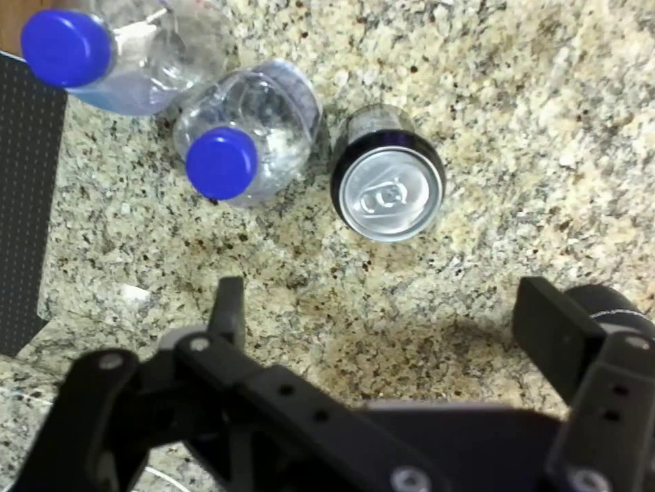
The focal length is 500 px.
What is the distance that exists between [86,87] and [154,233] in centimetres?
22.4

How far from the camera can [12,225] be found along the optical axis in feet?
4.422

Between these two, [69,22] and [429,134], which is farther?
[429,134]

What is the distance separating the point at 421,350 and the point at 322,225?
0.148 m

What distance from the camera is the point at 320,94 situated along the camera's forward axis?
0.372 meters

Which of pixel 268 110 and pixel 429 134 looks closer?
pixel 268 110

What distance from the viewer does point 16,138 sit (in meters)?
1.249

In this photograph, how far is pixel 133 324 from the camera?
1.503ft

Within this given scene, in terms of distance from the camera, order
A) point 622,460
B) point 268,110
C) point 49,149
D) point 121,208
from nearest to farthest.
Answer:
point 622,460, point 268,110, point 121,208, point 49,149

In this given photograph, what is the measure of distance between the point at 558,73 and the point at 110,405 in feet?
1.211

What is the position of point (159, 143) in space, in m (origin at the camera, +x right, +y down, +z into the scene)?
(-0.134, -0.081, 0.389)

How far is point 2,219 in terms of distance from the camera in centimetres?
134.1

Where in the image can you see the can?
[391, 194]

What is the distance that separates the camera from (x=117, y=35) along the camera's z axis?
213 millimetres

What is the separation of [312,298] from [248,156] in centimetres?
24.5

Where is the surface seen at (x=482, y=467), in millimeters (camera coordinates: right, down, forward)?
(25, 36, 85)

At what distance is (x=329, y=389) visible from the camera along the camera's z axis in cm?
47.9

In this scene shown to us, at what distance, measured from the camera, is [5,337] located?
1506 millimetres
